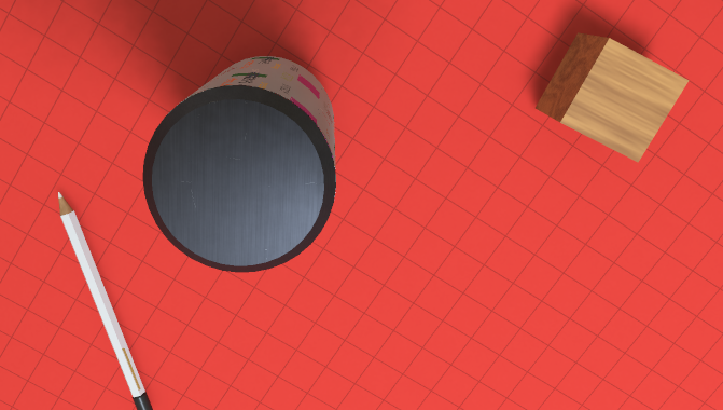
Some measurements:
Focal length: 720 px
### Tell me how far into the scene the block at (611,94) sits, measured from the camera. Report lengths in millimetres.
320 millimetres or so.

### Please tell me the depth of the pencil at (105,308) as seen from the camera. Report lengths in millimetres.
It's about 375 millimetres away.

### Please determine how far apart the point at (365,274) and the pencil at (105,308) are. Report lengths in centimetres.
I get 13.8 centimetres.

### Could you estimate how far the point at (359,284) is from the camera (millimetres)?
Estimated at 385 millimetres.

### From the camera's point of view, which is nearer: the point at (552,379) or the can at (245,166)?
The can at (245,166), by the look of it.

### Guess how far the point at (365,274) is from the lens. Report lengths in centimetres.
Approximately 38.3 centimetres.

